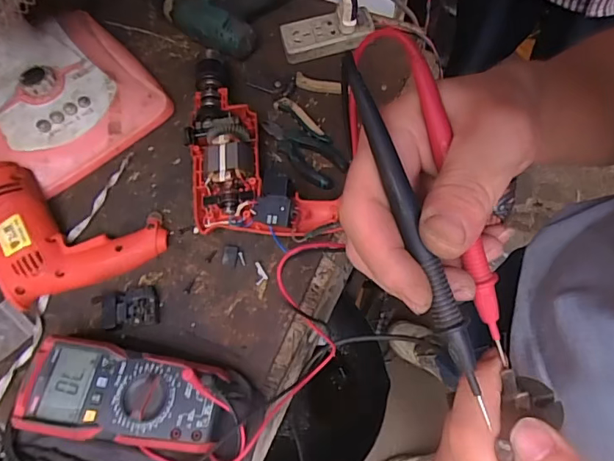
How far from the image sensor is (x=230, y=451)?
1.582 ft

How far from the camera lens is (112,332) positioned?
1.756ft

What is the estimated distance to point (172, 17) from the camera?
0.692m

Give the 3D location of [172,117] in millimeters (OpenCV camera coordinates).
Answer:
(-182, -155, 647)

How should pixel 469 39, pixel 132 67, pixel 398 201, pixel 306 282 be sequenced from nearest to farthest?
pixel 398 201, pixel 306 282, pixel 132 67, pixel 469 39

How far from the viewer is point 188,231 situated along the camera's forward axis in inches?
22.85

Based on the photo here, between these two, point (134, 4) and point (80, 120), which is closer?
point (80, 120)

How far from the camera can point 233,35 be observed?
0.638m

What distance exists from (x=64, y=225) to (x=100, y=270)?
87mm

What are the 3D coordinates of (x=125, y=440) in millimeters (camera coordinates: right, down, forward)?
(-165, 191, 458)

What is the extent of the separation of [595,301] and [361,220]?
0.230 meters

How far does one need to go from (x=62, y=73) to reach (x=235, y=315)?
38.3 centimetres

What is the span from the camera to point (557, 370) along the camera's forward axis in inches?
13.76

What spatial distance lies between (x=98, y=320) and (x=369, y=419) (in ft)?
1.428

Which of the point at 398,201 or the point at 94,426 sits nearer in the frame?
the point at 398,201

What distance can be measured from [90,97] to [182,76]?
13.3 centimetres

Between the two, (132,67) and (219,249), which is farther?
(132,67)

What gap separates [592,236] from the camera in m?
0.397

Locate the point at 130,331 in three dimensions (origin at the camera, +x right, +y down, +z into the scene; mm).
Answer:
(-191, 109, 536)

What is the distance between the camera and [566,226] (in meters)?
0.443

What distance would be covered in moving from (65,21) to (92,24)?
0.118 ft

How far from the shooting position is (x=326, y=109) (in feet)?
2.122

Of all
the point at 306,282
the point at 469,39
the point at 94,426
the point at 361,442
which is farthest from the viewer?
the point at 469,39
